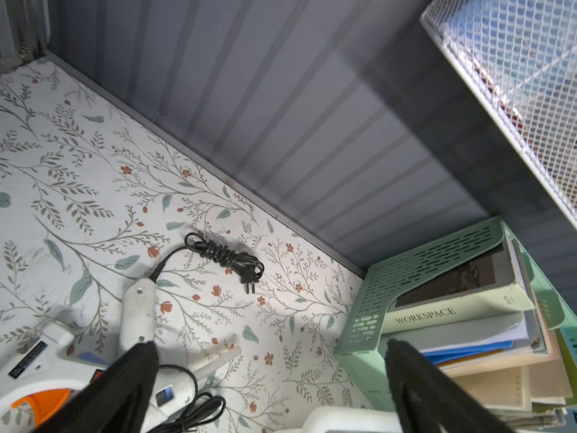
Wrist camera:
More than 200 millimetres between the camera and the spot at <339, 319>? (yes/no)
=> Yes
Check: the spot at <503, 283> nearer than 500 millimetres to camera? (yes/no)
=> Yes
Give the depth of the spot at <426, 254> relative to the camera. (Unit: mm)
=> 520 millimetres
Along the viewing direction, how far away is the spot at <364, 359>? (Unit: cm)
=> 41.7 centimetres
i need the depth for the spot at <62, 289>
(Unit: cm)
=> 25.2 centimetres
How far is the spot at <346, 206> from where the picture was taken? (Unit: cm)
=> 51.8 centimetres
